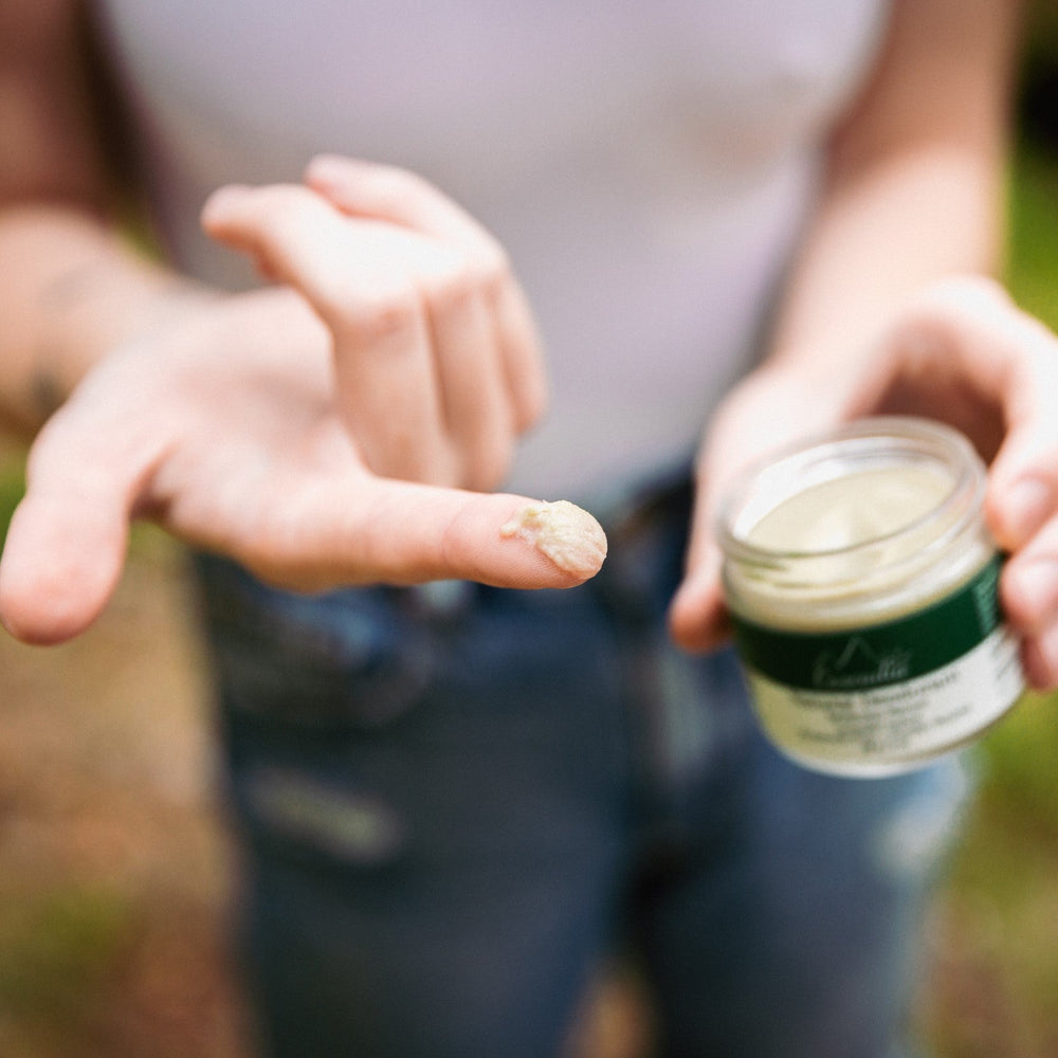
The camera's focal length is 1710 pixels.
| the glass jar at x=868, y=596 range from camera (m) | 0.369 |
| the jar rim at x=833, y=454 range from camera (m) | 0.411 |
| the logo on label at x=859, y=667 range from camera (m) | 0.369 |
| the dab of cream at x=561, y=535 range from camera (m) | 0.300 |
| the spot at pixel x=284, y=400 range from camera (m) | 0.375 |
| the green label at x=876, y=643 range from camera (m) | 0.366 |
